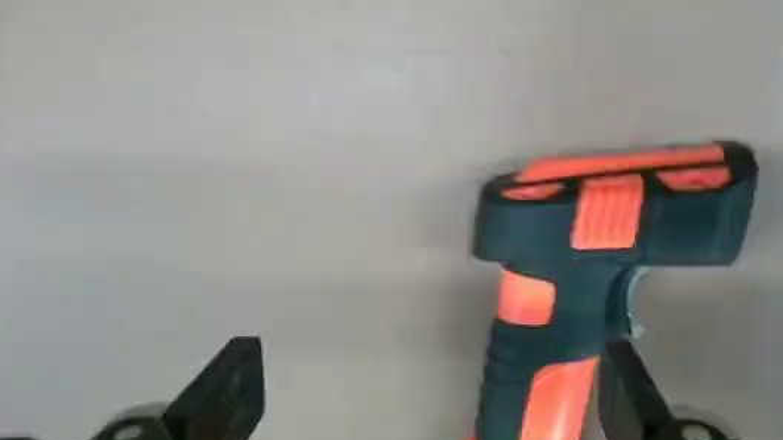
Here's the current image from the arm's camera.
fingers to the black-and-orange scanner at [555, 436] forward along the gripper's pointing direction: 6.9 centimetres
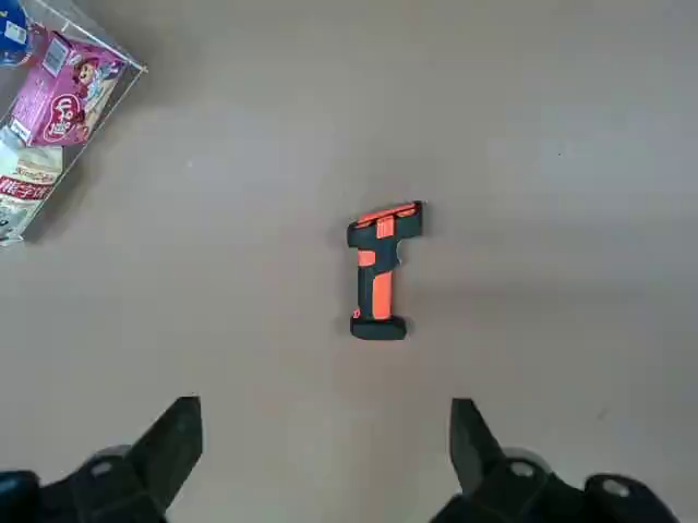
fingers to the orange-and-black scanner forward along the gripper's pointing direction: 41.5 centimetres
